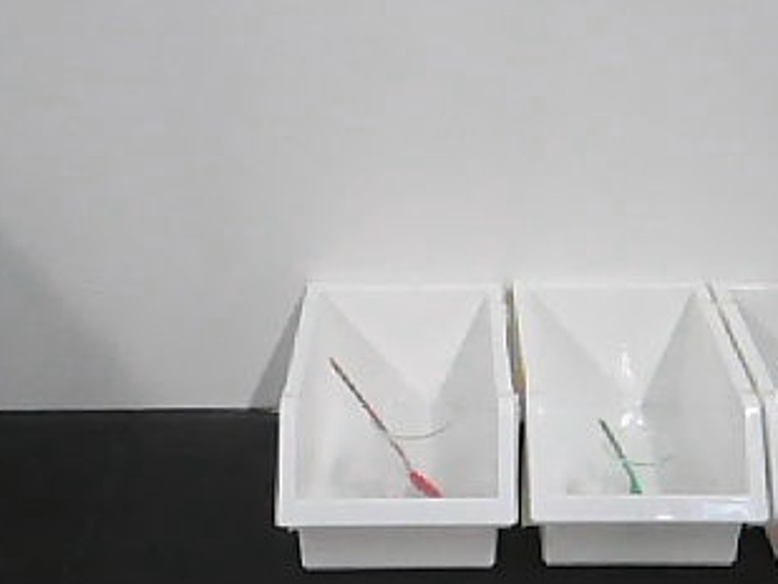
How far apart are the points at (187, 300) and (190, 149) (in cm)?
12.6
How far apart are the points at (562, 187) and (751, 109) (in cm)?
15.2
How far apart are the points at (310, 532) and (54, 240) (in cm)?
33.4
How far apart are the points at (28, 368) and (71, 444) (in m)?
0.075
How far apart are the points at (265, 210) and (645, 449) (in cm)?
34.4
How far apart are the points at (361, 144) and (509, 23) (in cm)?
14.3
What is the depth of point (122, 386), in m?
1.014
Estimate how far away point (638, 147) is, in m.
0.937
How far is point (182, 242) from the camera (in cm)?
96.1
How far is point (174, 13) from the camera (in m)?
0.887
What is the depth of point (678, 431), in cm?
98.5
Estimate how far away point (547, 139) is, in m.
0.933
